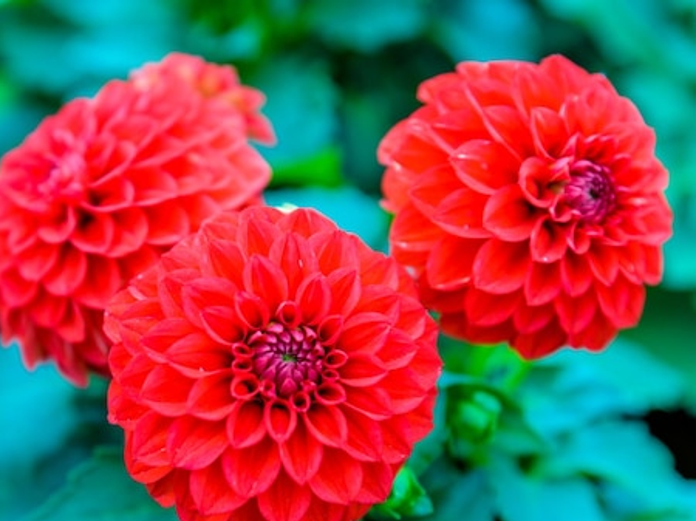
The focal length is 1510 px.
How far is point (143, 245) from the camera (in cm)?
46.4
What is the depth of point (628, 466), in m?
0.54
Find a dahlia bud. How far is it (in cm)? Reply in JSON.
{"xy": [404, 498], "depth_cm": 45.0}
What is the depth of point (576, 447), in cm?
54.5
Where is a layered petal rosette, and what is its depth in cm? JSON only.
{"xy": [269, 377], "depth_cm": 40.9}
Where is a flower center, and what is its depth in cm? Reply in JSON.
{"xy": [290, 362], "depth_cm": 41.0}
